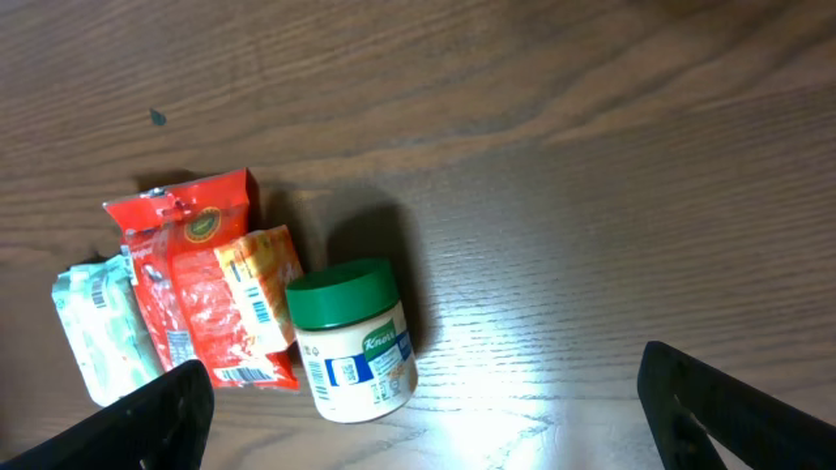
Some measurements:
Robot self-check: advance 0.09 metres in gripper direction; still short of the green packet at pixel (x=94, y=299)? Yes
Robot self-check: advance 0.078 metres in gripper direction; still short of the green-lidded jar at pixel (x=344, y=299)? Yes
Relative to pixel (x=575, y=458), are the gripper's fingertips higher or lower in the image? The gripper's fingertips are higher in the image.
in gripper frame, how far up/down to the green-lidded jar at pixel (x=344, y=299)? The gripper should go 5.8 centimetres down.
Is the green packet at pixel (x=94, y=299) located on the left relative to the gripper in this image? Yes
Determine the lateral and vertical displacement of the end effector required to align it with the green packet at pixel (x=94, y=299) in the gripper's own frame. It's 25.7 centimetres to the left and 11.7 centimetres down.
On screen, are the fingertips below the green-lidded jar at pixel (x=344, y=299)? Yes.
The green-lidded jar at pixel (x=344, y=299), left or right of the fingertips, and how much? Just about 3.9 centimetres to the left.
